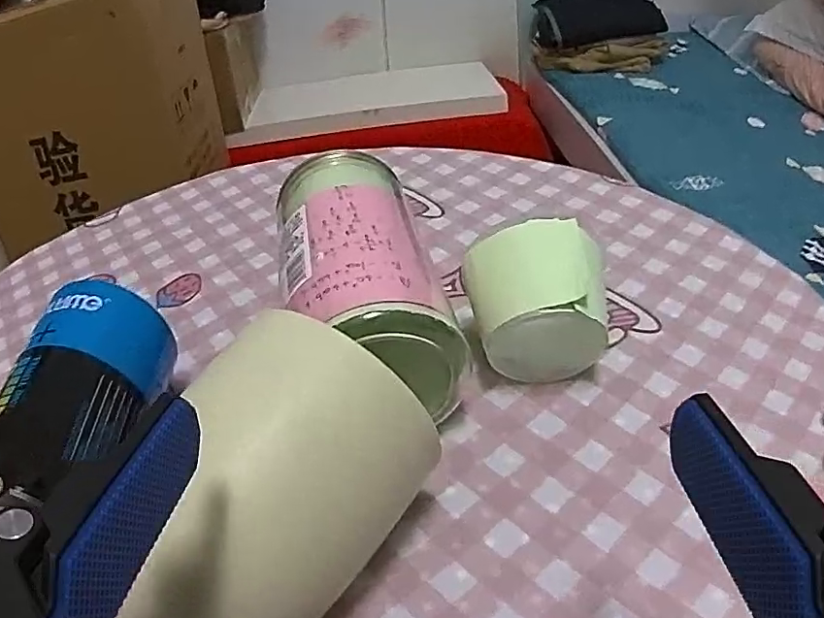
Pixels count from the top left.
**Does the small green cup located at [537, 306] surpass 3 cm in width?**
Yes

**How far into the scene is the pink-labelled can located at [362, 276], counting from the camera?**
Approximately 21.4 cm.

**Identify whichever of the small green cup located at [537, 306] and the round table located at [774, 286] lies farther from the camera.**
Probably the round table.

